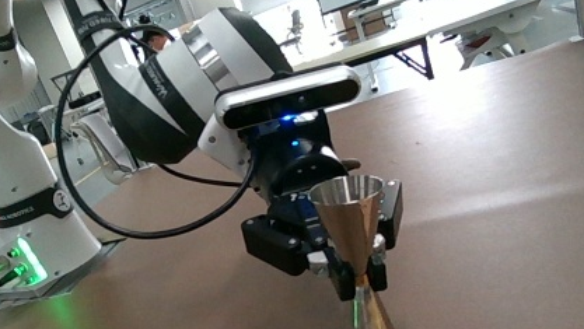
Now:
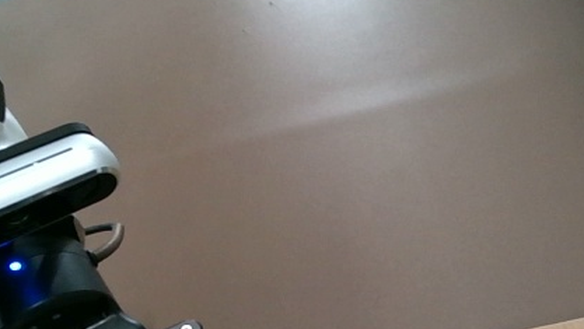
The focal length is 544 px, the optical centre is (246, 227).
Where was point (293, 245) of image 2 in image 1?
[422, 296]
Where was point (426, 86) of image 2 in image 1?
[555, 189]
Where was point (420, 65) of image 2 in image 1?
[551, 176]
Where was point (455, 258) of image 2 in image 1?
[576, 304]
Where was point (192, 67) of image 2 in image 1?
hidden
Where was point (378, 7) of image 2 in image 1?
[514, 140]
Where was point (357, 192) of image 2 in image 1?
[485, 261]
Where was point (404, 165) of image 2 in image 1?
[530, 243]
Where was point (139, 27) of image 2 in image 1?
hidden
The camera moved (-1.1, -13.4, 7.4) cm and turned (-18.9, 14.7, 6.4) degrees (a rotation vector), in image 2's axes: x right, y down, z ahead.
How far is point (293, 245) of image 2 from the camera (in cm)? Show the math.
Match in image 1: (422, 296)
Lens distortion: small
Corrected for the turn = (422, 296) rotated by (18.9, -14.7, -6.4) degrees = (274, 103)
Shift in y = 103 - 245 = -142 px
Pixels from centre = 103 - 227 = -124 px
Depth = (focal length * move down - pixels from centre * move ahead) / shift = (544 * (-13.4) - (-124) * 7.4) / (-142) = (-7289.6 - (-917.6)) / (-142) = -6372 / (-142) = 44.9 cm
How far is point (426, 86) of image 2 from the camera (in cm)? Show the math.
Match in image 1: (555, 189)
Lens distortion: small
Corrected for the turn = (555, 189) rotated by (18.9, -14.7, -6.4) degrees = (392, -16)
Shift in y = -16 - 86 = -102 px
Pixels from centre = -16 - 227 = -243 px
Depth = (focal length * move down - pixels from centre * move ahead) / shift = (544 * (-13.4) - (-243) * 7.4) / (-102) = (-7289.6 - (-1798.2)) / (-102) = -5491.4 / (-102) = 53.8 cm
